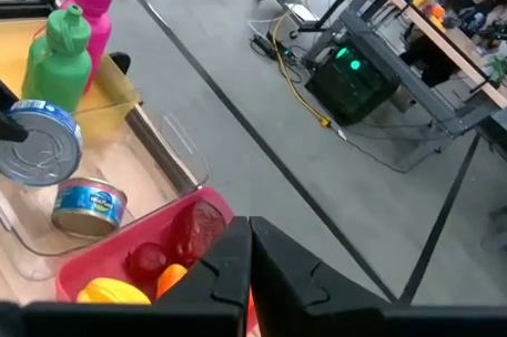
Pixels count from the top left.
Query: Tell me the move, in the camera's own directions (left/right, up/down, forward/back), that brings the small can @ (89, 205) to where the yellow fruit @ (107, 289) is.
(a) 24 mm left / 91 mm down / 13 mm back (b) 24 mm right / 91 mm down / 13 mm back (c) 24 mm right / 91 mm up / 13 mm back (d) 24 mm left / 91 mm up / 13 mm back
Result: b
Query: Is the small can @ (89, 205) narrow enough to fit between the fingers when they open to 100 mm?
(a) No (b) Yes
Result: b
